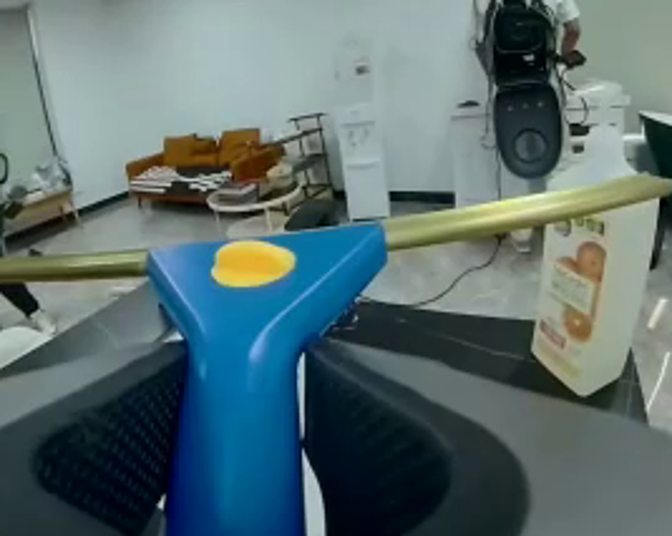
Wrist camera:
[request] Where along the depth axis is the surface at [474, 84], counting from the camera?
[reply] ~8.4 ft
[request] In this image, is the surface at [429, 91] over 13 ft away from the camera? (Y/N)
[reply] N
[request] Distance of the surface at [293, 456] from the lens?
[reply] ~0.3 ft
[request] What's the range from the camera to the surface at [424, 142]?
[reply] ~9.6 ft
